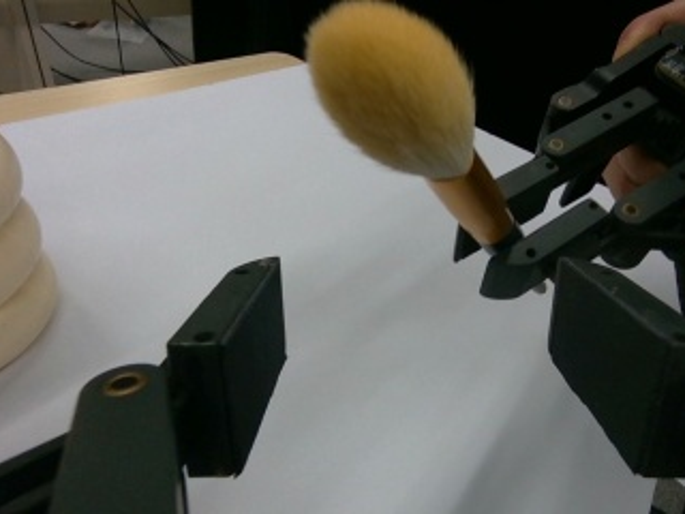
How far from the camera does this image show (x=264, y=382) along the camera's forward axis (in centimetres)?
8.8

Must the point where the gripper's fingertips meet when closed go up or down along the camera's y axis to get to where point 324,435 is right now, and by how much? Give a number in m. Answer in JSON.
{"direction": "down", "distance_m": 0.078}

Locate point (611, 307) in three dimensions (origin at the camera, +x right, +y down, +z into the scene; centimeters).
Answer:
(4.7, 0.9, 7.7)

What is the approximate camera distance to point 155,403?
6.3 centimetres

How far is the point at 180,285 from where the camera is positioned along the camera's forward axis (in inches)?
11.17

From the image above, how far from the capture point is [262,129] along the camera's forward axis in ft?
1.481

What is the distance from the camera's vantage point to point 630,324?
7.2 cm

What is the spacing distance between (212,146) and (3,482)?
1.246 feet

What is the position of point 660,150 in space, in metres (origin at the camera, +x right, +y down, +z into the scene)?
(0.121, -0.041, 0.167)

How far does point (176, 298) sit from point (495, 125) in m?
0.915

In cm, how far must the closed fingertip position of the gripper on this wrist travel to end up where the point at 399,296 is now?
19.7

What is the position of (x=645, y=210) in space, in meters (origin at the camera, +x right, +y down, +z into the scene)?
(0.093, -0.014, 0.134)

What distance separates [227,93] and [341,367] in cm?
36.0

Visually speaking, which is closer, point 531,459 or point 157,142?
point 531,459

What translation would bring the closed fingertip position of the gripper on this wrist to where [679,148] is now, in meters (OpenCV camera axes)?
(0.104, -0.047, 0.047)

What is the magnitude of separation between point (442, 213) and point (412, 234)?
4.8 centimetres

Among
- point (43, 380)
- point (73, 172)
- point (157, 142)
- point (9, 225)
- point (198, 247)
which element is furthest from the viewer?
point (157, 142)

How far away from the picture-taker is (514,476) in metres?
0.222

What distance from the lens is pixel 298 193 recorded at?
0.380 meters

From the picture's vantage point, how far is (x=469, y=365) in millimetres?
271

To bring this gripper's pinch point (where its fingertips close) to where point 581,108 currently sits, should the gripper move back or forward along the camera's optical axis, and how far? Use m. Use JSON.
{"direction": "forward", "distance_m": 0.049}

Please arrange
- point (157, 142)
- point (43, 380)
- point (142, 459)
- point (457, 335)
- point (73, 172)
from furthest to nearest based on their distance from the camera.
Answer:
1. point (157, 142)
2. point (73, 172)
3. point (457, 335)
4. point (43, 380)
5. point (142, 459)

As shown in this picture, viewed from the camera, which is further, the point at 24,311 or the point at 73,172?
the point at 73,172

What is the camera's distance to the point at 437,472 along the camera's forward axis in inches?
8.60

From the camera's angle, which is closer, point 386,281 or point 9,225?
point 9,225

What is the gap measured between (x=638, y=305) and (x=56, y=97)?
54.1cm

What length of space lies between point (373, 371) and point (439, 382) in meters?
0.038
